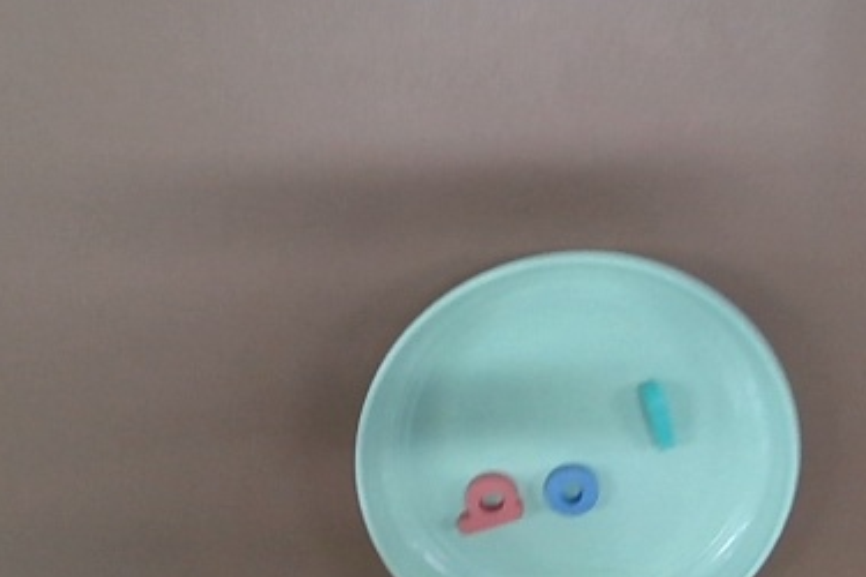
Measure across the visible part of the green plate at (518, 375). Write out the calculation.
Physical size ≈ 19.7 cm
Edge pixels: (356, 455), (797, 455)
Size in the image = 797 − 356 = 441 px
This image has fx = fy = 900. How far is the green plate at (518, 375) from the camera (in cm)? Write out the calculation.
Depth = focal length × physical size / size in the image = 900 × 19.7 / 441 = 40.2 cm
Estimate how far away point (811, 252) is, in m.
0.40
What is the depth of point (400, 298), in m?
0.41
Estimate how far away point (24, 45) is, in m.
0.37
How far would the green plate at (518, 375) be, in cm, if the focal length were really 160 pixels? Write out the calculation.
Depth = focal length × physical size / size in the image = 160 × 19.7 / 441 = 7.1 cm
